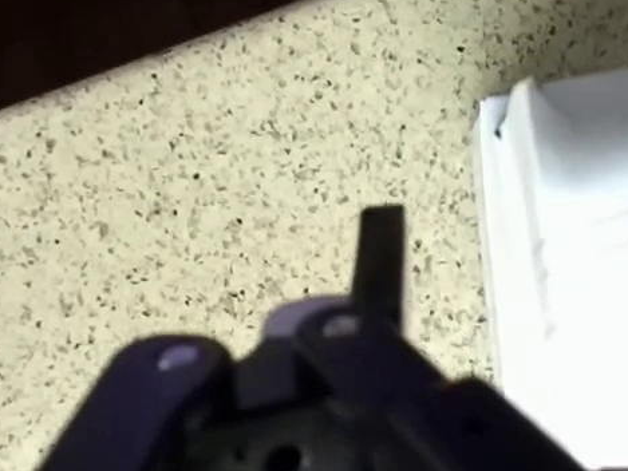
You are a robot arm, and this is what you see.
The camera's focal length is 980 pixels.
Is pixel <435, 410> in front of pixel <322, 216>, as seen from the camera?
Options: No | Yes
Yes

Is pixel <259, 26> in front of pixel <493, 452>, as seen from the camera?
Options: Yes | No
No

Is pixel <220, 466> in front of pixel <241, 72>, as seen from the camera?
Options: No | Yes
Yes

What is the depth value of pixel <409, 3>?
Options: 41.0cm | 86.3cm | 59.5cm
41.0cm

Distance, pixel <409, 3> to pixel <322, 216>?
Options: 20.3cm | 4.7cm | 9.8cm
9.8cm

